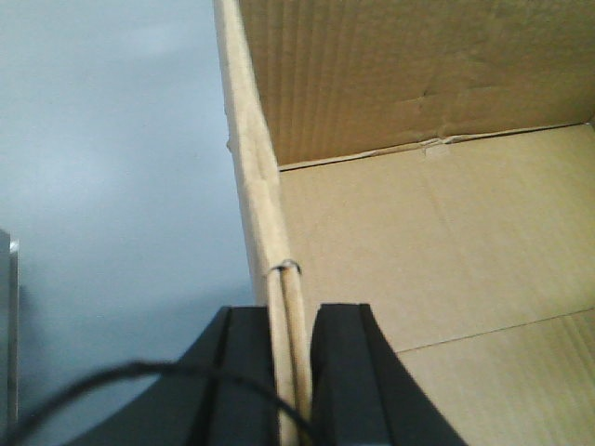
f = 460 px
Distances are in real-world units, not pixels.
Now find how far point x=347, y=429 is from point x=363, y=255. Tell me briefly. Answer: Estimated: 252 mm.
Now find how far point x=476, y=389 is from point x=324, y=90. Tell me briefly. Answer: Estimated: 204 mm.
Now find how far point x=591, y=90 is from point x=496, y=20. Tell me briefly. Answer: Estimated: 131 mm.
